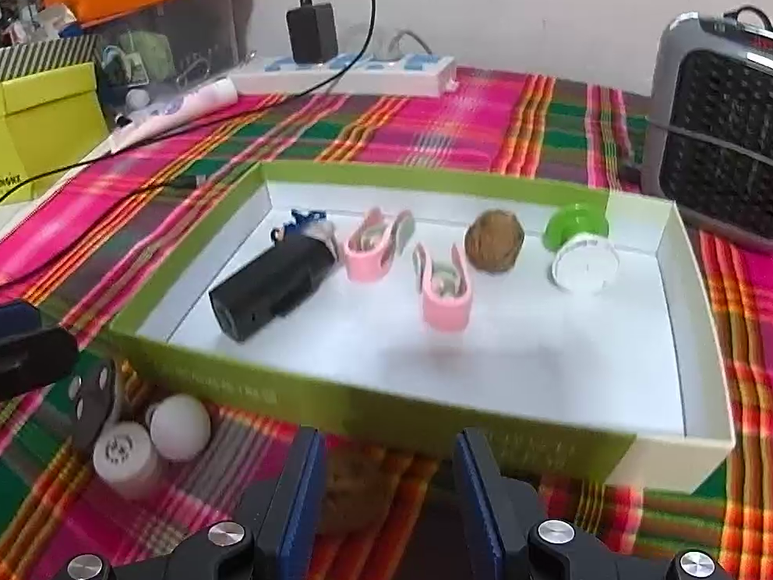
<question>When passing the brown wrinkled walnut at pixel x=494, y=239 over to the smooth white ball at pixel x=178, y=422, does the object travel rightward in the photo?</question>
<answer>no</answer>
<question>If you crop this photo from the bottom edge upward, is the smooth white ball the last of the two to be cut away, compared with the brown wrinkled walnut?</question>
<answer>no</answer>
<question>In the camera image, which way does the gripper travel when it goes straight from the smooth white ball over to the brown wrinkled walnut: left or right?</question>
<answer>right</answer>
